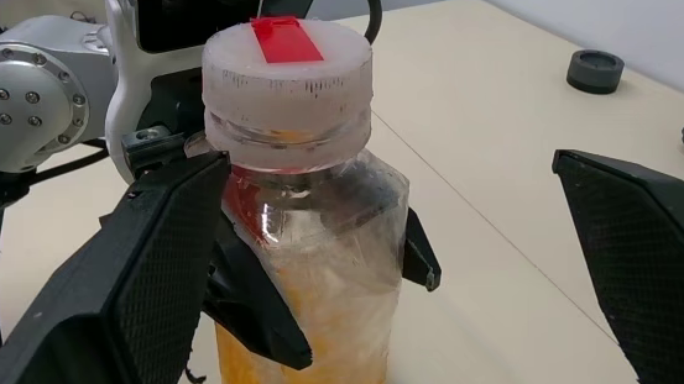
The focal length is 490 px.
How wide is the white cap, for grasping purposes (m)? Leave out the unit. 0.04
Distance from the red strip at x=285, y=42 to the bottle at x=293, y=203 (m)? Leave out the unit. 0.04
